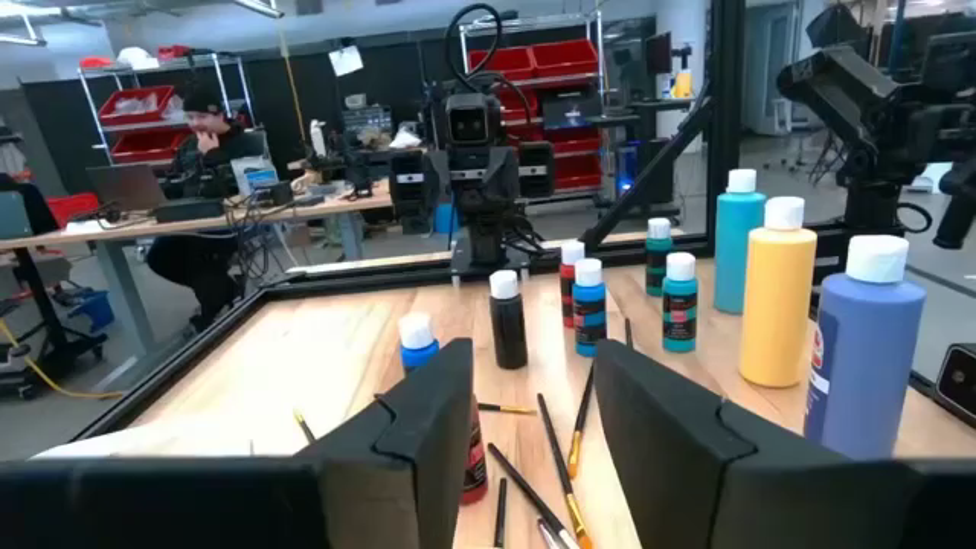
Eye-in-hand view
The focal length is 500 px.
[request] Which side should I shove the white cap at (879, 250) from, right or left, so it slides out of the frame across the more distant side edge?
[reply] right
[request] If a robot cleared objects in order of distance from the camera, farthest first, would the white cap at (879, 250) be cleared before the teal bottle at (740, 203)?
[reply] no
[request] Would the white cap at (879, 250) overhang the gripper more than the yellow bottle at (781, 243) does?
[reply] no
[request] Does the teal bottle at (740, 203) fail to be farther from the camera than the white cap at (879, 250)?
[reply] no
